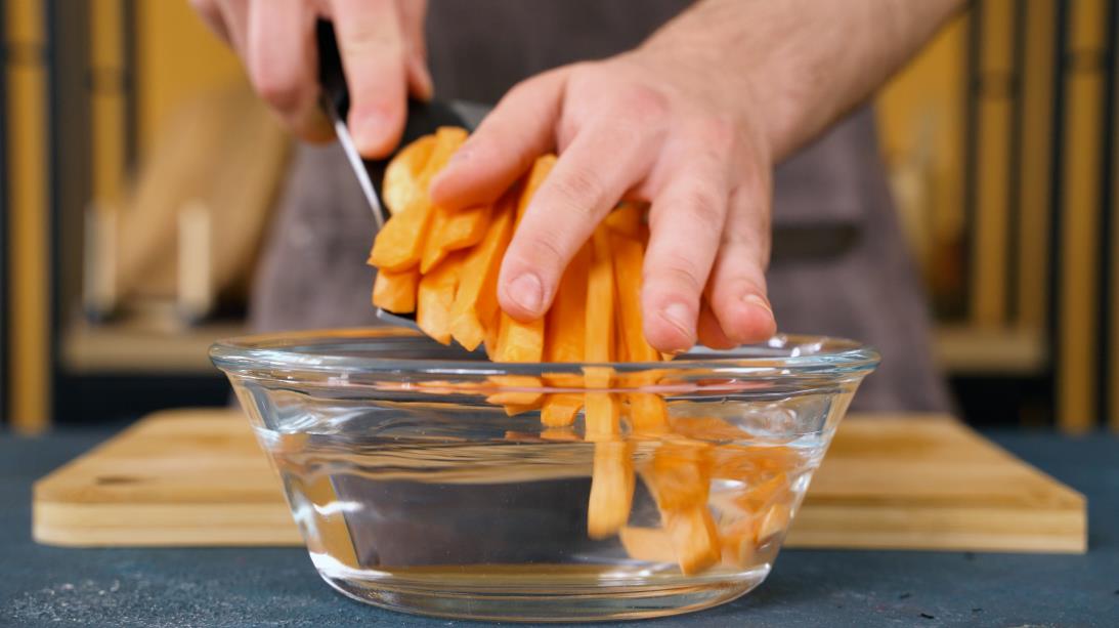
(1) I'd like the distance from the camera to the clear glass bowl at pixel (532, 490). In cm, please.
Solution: 56.4 centimeters
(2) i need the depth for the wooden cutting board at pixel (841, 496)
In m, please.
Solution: 0.725 meters
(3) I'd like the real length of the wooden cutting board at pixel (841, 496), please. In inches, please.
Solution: 16.6 inches
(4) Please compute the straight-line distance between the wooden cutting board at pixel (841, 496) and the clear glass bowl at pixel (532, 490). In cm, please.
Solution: 20.2 centimeters
